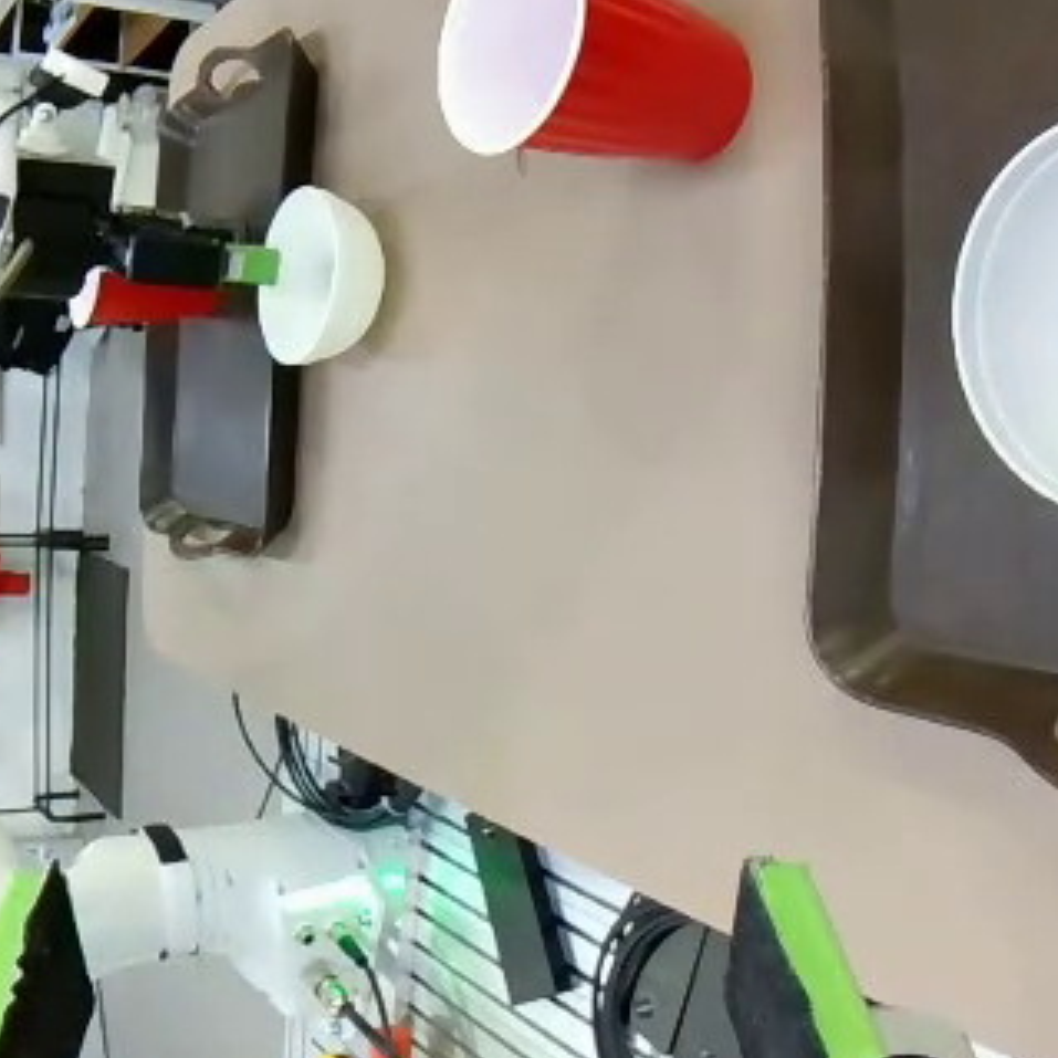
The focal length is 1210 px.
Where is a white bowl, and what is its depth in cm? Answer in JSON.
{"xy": [323, 300], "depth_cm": 72.1}
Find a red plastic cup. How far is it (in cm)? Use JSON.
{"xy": [565, 51], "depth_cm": 44.2}
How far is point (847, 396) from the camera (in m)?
0.408
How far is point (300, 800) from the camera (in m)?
1.070
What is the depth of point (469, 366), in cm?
66.1
